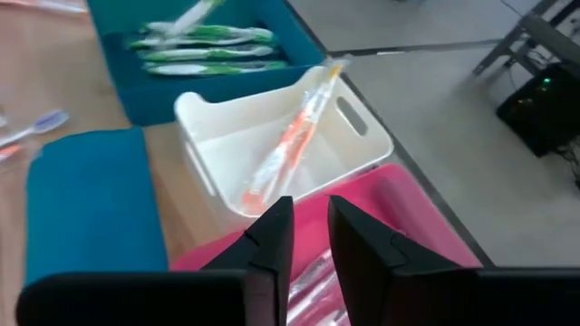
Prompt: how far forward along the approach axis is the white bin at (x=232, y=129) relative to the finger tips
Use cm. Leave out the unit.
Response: 24.6

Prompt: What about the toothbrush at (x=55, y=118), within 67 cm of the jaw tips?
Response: yes

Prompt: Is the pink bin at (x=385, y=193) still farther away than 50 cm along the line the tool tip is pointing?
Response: no

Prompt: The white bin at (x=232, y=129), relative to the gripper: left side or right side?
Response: left

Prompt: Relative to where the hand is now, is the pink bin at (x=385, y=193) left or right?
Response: right

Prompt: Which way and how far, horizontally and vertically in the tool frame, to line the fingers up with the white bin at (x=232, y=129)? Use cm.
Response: 7.7 left, 3.3 down

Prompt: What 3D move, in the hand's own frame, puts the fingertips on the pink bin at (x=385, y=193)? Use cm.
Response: 10.3 right, 10.1 down, 21.5 forward

